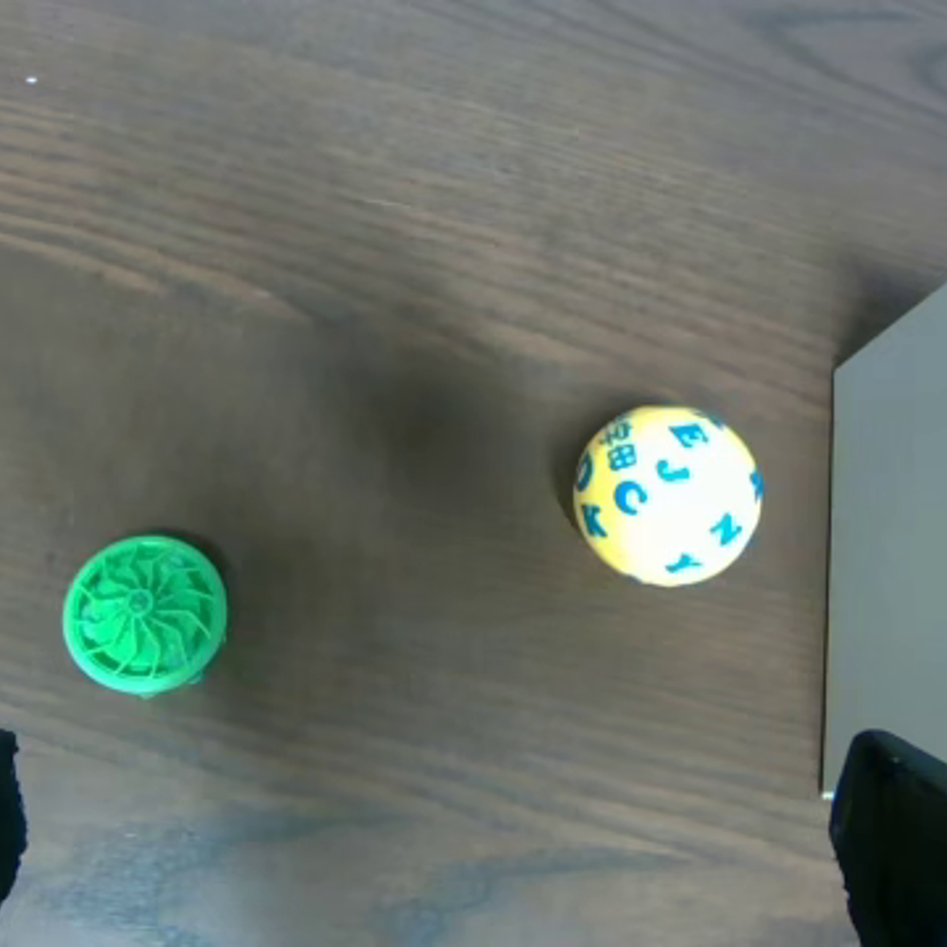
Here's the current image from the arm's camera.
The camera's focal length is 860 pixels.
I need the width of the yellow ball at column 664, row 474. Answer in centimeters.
6.3 centimeters.
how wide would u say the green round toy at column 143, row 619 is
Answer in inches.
2.0 inches.
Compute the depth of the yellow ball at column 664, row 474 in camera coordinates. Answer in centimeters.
28.4 centimeters.
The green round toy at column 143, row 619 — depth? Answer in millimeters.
276 millimeters.
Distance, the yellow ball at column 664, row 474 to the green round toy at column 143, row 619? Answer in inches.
7.0 inches.
